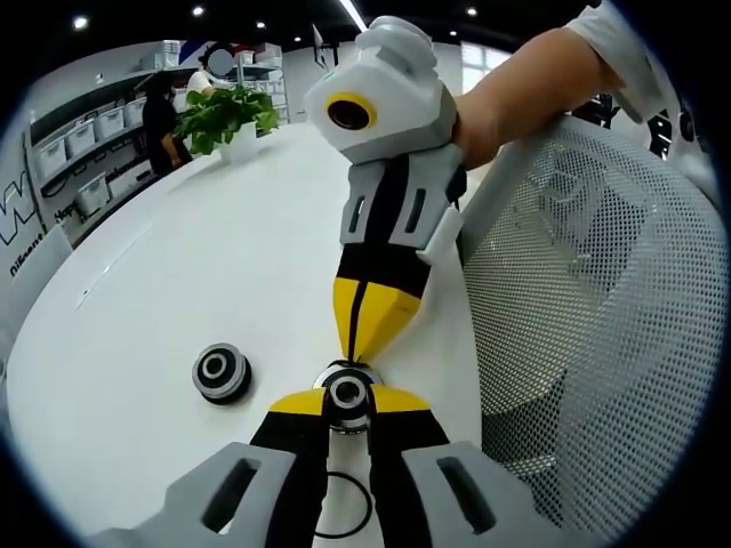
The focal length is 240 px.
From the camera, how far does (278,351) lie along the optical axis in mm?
165

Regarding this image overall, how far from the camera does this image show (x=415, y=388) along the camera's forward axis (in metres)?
0.14

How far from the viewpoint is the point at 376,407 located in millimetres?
88

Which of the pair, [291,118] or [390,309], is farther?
[291,118]

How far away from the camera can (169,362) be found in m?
0.15

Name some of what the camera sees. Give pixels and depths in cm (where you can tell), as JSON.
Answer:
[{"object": "loose rubber ring", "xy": [368, 498]}, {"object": "wheel", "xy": [346, 393], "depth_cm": 12.8}]

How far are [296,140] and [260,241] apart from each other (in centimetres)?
73.8

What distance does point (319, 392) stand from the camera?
0.345 feet

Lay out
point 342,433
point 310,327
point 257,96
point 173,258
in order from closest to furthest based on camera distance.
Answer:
point 342,433 < point 310,327 < point 173,258 < point 257,96

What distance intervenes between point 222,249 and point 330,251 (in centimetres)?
14.5

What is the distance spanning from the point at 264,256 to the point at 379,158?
0.552 feet

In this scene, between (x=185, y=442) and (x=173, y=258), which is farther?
(x=173, y=258)

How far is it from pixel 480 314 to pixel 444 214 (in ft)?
0.42

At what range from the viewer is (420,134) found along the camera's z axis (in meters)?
0.11

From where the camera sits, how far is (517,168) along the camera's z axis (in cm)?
20.2

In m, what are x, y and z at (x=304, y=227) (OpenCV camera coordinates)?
(-0.070, -0.064, 0.289)

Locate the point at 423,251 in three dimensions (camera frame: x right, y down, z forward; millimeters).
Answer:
(30, -13, 113)

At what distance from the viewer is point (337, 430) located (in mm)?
120
